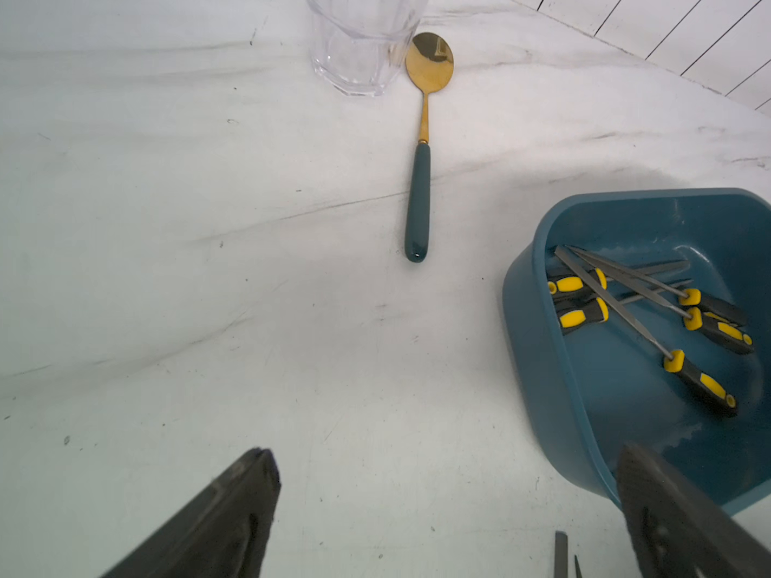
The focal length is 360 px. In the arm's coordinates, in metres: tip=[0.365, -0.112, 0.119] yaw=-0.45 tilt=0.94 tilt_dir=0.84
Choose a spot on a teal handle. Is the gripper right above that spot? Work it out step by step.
Teal handle: pixel (416, 229)
Going straight down, the gripper lands at: (361, 444)
Gap right in the picture ~ 0.024 m
Gap up in the picture ~ 0.115 m
Picture right, in the arm's axes = (cos(yaw), sin(yaw)) = (cos(-0.45), sin(-0.45)) = (0.900, -0.435)
Picture up, in the arm's axes = (-sin(yaw), cos(yaw)) = (0.435, 0.900)
Move = gap right * picture right + gap up * picture up = 0.024 * (0.900, -0.435) + 0.115 * (0.435, 0.900) = (0.072, 0.093) m
Target = tip + move = (0.365, -0.112) + (0.072, 0.093) = (0.437, -0.019) m
Length of the move = sqrt(0.072**2 + 0.093**2) = 0.118 m
Lined up (within 0.02 m)? 0.118 >= 0.02, so no
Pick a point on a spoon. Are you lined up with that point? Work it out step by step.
Spoon: pixel (427, 60)
Going straight down, the gripper lands at: (361, 444)
Gap right in the picture ~ 0.027 m
Gap up in the picture ~ 0.247 m
Picture right, in the arm's axes = (cos(yaw), sin(yaw)) = (cos(-0.45), sin(-0.45)) = (0.900, -0.435)
Picture up, in the arm's axes = (-sin(yaw), cos(yaw)) = (0.435, 0.900)
Move = gap right * picture right + gap up * picture up = 0.027 * (0.900, -0.435) + 0.247 * (0.435, 0.900) = (0.132, 0.211) m
Target = tip + move = (0.365, -0.112) + (0.132, 0.211) = (0.497, 0.099) m
Length of the move = sqrt(0.132**2 + 0.211**2) = 0.249 m
Lined up (within 0.02 m)? 0.249 >= 0.02, so no
